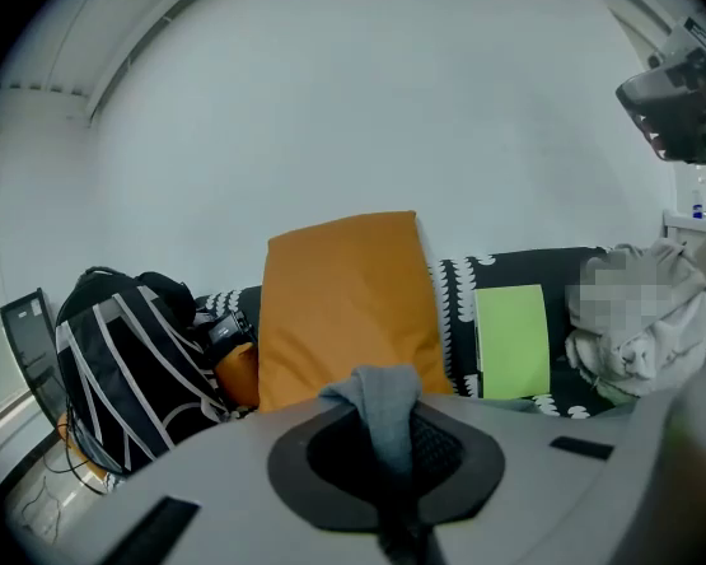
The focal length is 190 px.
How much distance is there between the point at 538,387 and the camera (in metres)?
0.252

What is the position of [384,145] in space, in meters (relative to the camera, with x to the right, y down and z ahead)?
(0.073, -0.346, 0.422)

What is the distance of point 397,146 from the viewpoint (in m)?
0.416

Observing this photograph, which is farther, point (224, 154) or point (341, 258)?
point (224, 154)

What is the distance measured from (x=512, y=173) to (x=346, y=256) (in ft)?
1.572

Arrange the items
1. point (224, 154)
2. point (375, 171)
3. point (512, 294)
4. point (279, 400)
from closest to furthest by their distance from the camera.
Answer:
point (279, 400) → point (512, 294) → point (375, 171) → point (224, 154)

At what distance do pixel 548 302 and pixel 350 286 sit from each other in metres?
0.471

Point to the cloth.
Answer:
[380,398]

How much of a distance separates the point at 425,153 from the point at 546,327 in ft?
1.602

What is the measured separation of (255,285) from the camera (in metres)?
0.573

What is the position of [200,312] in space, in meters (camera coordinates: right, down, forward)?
(-0.468, 0.087, 0.508)

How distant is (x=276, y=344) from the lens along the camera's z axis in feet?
1.010

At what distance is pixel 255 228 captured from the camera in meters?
0.545

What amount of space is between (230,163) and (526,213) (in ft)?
2.892

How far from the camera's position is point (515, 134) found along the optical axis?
331 millimetres

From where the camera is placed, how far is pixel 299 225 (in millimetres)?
514

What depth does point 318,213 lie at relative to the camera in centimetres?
49.7

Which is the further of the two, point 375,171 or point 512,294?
point 375,171
